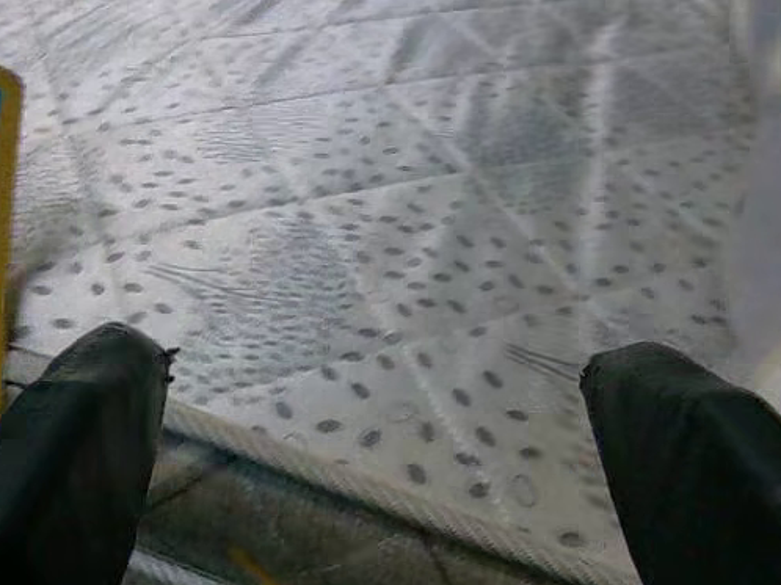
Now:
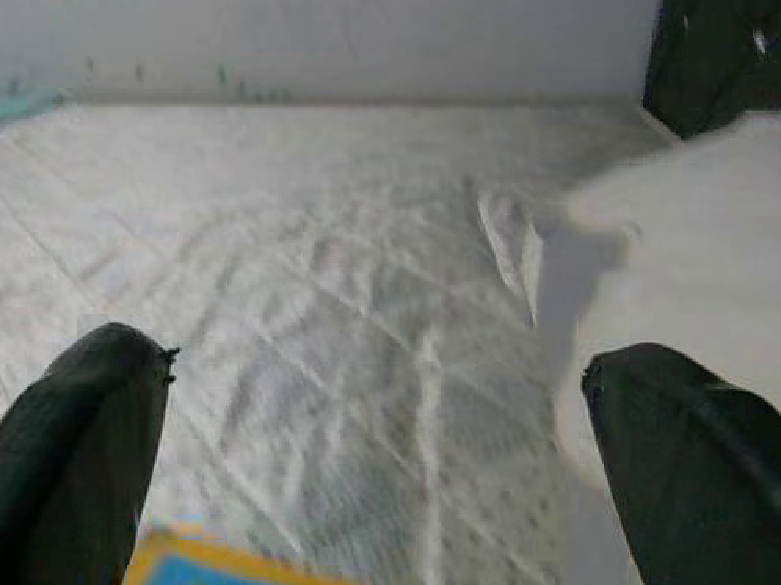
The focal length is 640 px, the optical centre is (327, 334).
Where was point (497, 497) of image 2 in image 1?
[667, 164]
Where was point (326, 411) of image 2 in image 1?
[495, 71]
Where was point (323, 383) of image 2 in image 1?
[492, 49]
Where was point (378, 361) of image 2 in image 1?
[551, 41]
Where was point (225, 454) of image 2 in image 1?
[391, 85]
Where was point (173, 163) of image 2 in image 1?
out of view
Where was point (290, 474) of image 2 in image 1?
[457, 110]
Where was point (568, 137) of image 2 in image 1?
out of view
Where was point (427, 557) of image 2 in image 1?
[591, 193]
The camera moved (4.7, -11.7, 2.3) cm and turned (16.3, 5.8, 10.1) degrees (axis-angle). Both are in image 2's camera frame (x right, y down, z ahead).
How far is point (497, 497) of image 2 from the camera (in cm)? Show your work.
In image 1: (667, 164)
Lens distortion: small
Without the rotation = (667, 164) rotated by (-16.3, -5.8, -10.1) degrees = (559, 306)
Parallax in y = 306 - 497 = -191 px
Pixels from centre = 306 - 334 = -28 px
Depth = (focal length · move down - pixels from centre · move ahead) / parallax = (640 · (-11.7) - (-28) · 2.3) / (-191) = (-7488 - (-64.4)) / (-191) = -7423.6 / (-191) = 38.9 cm
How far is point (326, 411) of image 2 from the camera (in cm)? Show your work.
In image 1: (495, 71)
Lens distortion: small
Without the rotation = (495, 71) rotated by (-16.3, -5.8, -10.1) degrees = (389, 251)
Parallax in y = 251 - 411 = -160 px
Pixels from centre = 251 - 334 = -83 px
Depth = (focal length · move down - pixels from centre · move ahead) / parallax = (640 · (-11.7) - (-83) · 2.3) / (-160) = (-7488 - (-190.9)) / (-160) = -7297.1 / (-160) = 45.6 cm
